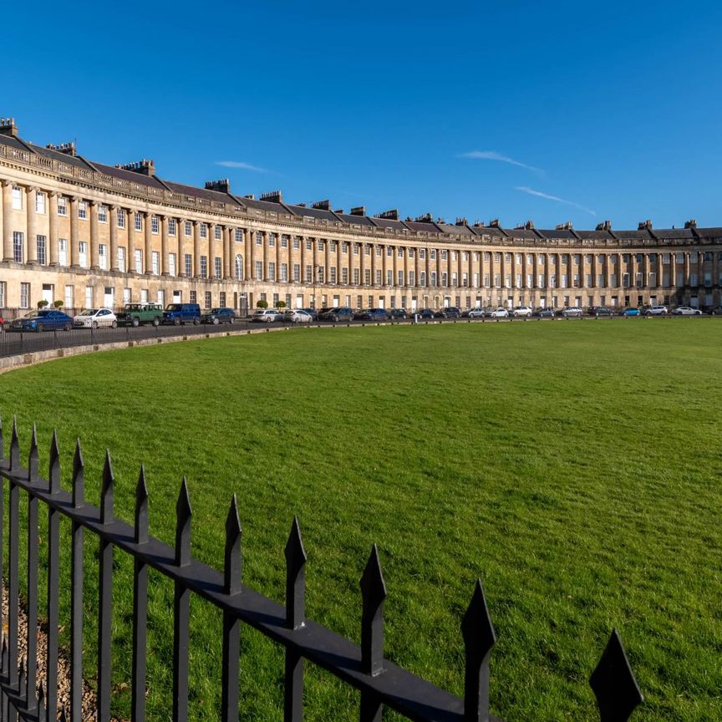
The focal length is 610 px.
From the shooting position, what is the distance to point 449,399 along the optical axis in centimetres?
1494

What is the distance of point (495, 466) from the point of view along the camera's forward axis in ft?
30.4

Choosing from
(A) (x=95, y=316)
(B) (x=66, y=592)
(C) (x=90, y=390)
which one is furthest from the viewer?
(A) (x=95, y=316)

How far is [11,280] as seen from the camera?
54.8m

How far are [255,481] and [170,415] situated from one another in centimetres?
510

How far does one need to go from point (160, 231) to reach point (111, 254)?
8.95 m

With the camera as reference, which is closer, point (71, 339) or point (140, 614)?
point (140, 614)

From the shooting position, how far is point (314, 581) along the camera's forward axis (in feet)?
18.2

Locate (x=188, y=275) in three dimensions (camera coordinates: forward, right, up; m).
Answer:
(78.94, -22.34, 11.09)

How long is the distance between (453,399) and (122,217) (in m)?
65.1

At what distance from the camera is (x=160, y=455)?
9.65 meters

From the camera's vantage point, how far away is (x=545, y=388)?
16.9 m

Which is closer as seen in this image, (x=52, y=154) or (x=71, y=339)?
(x=71, y=339)

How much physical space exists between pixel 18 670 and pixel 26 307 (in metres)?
59.5

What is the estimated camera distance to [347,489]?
26.6 ft

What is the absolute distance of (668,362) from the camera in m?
25.1

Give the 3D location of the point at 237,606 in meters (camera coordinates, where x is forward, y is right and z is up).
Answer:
(2.10, -0.42, -0.84)

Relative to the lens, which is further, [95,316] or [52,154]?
[52,154]

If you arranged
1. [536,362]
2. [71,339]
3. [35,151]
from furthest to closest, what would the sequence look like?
[35,151] → [71,339] → [536,362]

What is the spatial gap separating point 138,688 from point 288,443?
8028 millimetres

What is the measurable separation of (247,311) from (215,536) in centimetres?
7430

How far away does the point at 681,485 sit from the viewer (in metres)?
8.36

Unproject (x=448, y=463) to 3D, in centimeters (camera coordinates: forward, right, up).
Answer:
(940, 135, -158)
